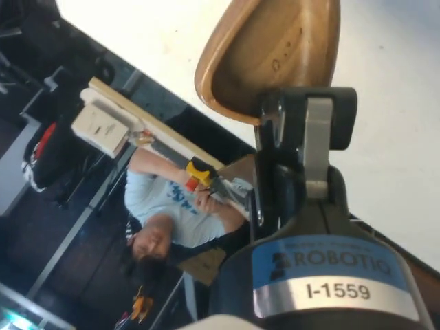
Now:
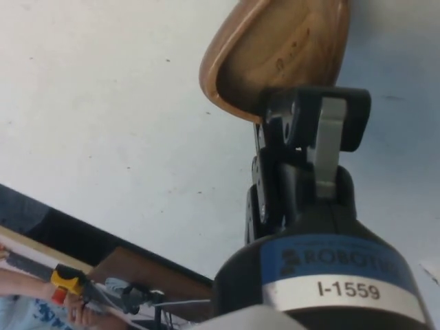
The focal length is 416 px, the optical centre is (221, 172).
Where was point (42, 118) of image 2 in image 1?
[206, 30]
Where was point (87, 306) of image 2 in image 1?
[212, 196]
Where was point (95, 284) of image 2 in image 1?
[223, 181]
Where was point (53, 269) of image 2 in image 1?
[189, 160]
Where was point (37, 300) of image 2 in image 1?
[172, 182]
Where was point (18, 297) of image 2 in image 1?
[157, 176]
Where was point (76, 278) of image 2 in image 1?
[208, 172]
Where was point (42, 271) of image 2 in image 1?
[179, 159]
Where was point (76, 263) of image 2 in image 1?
[209, 158]
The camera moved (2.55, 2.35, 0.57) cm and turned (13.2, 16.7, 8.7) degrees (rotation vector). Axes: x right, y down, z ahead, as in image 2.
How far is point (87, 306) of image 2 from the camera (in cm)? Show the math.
Match in image 1: (212, 196)
Lens distortion: small
Corrected for the turn = (212, 196) rotated by (-13.2, -16.7, -8.7) degrees = (95, 310)
Parallax in x = 95 - 87 = 8 px, too small to triangulate
Depth ≈ 163.4 cm
